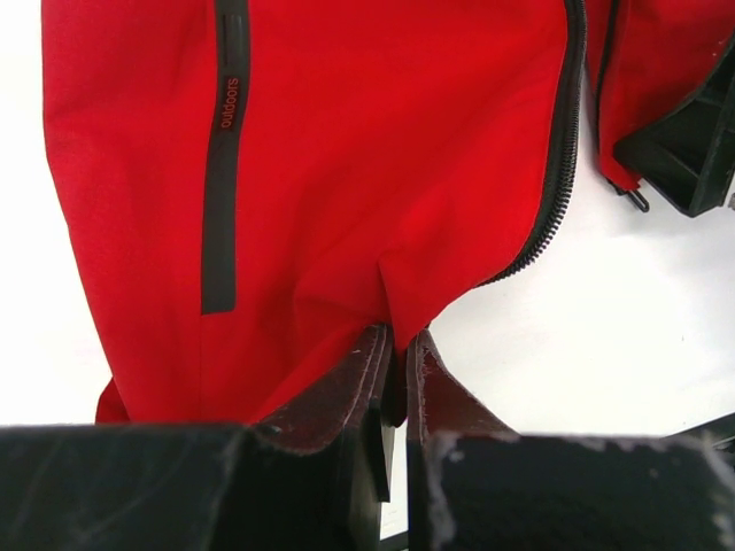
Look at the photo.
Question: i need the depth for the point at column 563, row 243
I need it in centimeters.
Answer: I'd say 31.1 cm.

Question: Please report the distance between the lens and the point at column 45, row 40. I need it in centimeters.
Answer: The camera is 21.7 cm from the point at column 45, row 40.

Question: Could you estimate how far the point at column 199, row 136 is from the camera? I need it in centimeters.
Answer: Close to 23.9 cm.

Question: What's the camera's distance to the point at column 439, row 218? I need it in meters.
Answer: Its depth is about 0.165 m.

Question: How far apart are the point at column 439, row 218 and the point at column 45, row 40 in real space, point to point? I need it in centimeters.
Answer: I'd say 18.0 cm.

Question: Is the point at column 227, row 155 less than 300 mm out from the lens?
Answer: Yep

